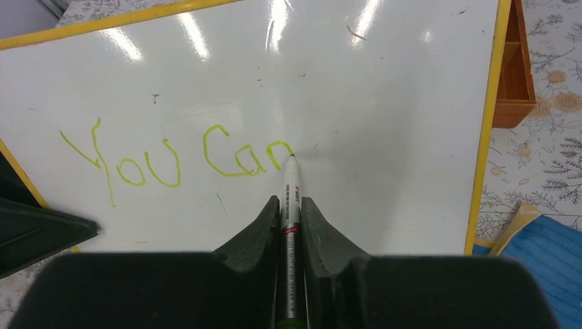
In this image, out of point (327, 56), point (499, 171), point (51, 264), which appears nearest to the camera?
point (51, 264)

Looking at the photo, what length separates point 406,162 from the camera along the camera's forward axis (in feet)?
0.650

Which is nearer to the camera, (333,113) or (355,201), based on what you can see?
(333,113)

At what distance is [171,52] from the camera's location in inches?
7.01

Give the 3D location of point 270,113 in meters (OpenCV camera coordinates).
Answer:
(-0.015, -0.035, 0.190)

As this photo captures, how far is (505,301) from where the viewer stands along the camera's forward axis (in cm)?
3.0

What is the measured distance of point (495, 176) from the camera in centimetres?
33.6

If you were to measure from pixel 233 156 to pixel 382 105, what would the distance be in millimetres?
105

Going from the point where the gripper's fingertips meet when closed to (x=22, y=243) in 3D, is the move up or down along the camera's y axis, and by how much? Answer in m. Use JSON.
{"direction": "down", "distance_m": 0.042}

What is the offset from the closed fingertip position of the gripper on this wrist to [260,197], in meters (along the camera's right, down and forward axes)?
(-0.024, 0.004, 0.076)

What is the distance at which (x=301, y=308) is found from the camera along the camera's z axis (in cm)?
8.8

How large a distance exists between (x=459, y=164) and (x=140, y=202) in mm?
240

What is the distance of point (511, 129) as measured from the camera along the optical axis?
35.5cm

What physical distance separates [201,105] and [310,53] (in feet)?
0.253

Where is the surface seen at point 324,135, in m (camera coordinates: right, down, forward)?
(0.020, -0.021, 0.194)

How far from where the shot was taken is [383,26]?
0.162 m

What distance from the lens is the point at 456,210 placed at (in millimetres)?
212

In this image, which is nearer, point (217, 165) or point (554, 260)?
point (217, 165)

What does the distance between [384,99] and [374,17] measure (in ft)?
0.151

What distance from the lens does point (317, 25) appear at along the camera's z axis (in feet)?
0.539

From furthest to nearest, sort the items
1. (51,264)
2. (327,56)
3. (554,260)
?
(554,260), (327,56), (51,264)

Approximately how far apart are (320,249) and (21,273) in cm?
50.9

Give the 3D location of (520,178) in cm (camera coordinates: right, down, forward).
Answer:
(25.5, 1.2, 33.1)

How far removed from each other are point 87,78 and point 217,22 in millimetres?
97

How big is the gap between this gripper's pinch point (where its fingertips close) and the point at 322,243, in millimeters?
64

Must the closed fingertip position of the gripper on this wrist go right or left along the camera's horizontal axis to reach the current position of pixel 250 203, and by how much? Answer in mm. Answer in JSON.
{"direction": "left", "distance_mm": 33}
